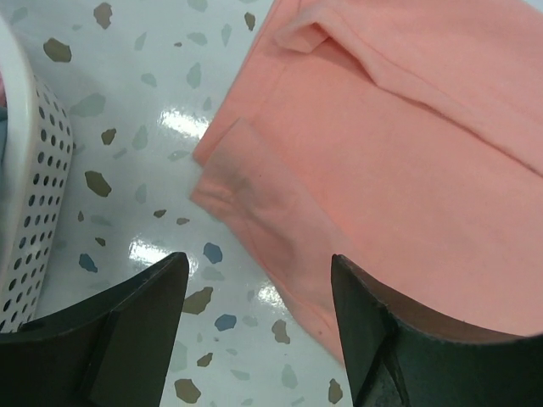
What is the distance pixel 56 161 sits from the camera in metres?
0.190

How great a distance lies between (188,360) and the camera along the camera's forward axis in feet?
0.776

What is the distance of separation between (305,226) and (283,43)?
128 millimetres

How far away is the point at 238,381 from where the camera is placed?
0.240 m

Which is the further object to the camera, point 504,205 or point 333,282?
point 504,205

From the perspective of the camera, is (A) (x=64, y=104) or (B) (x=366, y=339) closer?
(B) (x=366, y=339)

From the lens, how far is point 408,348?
0.215 ft

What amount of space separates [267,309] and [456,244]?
0.150 meters

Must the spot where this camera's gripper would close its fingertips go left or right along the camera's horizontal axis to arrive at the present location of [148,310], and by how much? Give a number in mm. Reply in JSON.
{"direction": "left", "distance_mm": 31}

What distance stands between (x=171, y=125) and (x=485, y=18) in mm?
241

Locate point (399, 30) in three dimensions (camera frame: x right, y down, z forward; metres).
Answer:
(0.088, -0.126, 0.235)

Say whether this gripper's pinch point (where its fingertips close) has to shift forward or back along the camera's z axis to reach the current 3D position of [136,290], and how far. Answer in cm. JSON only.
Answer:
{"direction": "back", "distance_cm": 5.1}

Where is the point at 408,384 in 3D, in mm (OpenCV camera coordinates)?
(26, 36, 66)

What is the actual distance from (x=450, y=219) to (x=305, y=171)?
0.115 meters

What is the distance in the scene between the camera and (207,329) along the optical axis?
0.236 meters

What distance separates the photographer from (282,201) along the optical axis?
0.223 meters

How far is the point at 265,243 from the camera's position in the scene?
0.767 feet

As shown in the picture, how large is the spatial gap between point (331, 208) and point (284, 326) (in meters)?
0.092

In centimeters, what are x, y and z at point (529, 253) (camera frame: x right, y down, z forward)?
(19.4, 3.6, 25.2)

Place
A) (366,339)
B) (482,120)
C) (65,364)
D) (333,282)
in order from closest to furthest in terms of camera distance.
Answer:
1. (65,364)
2. (366,339)
3. (333,282)
4. (482,120)

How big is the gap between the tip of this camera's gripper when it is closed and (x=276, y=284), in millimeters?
96

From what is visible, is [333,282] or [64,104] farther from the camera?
[64,104]

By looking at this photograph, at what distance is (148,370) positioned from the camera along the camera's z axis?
0.101 metres

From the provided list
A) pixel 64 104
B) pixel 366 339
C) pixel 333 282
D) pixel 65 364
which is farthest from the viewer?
pixel 64 104

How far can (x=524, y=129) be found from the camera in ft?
0.808

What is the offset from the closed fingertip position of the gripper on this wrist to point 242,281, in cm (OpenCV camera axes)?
(-1.7, 2.9, 8.8)

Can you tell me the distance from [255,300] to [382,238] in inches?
4.04
